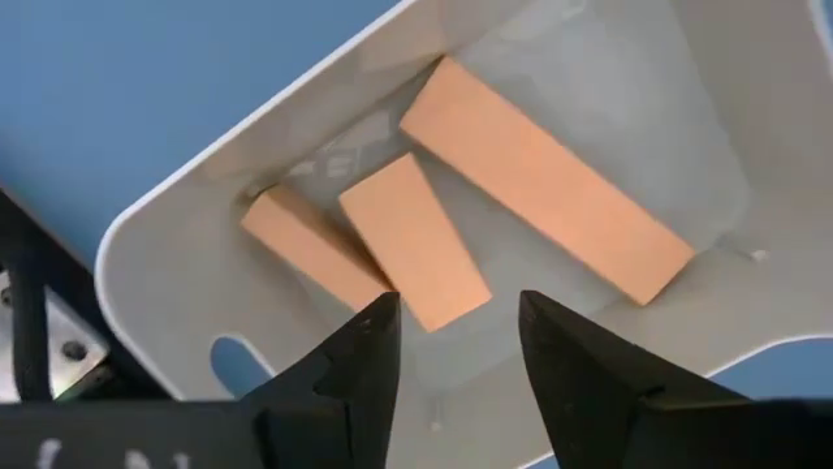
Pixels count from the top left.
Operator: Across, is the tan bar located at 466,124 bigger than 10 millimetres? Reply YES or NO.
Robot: YES.
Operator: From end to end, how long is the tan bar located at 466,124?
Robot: 117 millimetres.
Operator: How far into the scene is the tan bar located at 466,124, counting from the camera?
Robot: 145 millimetres.
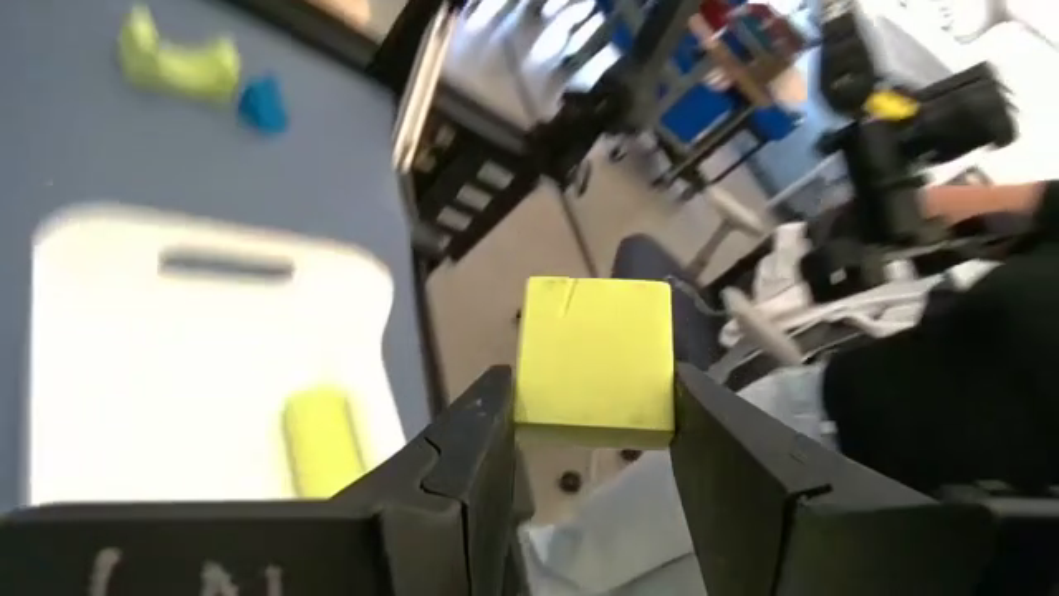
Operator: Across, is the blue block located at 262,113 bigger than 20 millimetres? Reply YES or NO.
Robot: YES.
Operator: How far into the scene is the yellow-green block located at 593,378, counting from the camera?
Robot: 99 millimetres.
